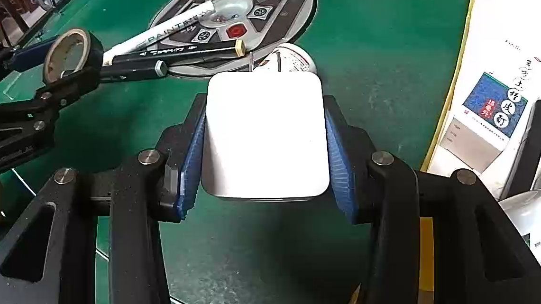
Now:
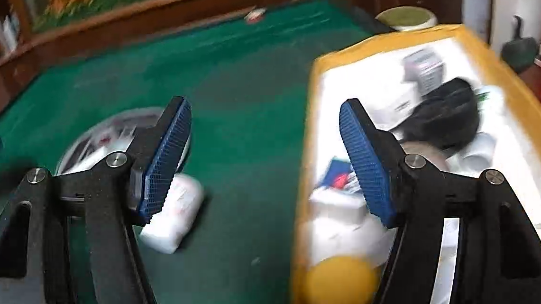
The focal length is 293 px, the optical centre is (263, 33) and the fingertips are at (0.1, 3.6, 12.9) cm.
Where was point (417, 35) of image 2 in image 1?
out of view
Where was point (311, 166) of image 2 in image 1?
[461, 74]
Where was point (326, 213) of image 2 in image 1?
[461, 141]
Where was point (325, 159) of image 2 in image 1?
[478, 72]
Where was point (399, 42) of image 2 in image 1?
out of view
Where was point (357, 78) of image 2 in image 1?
out of view
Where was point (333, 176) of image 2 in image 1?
[482, 96]
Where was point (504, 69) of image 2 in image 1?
out of view
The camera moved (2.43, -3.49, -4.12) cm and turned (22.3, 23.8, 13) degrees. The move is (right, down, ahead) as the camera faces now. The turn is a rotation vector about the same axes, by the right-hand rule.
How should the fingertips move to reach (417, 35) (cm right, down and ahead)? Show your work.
Same point in image 1: out of view, so can't triangulate
Depth ~ 30.5 cm
Right of the camera ~ 17.8 cm
Down from the camera ~ 0.2 cm
From the fingertips = (right, down, depth) - fingertips = (17.8, 0.2, 30.5) - (0.1, 3.6, 12.9) = (17.7, -3.4, 17.6) cm
Between the fingers? no
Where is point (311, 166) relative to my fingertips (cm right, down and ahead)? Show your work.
Same point in image 1: (461, 74)
Lens distortion: too large to triangulate
Depth ~ 19.6 cm
Right of the camera ~ 3.5 cm
Down from the camera ~ 9.7 cm
From the fingertips = (right, down, depth) - fingertips = (3.5, 9.7, 19.6) - (0.1, 3.6, 12.9) = (3.4, 6.1, 6.7) cm
Between the fingers? no
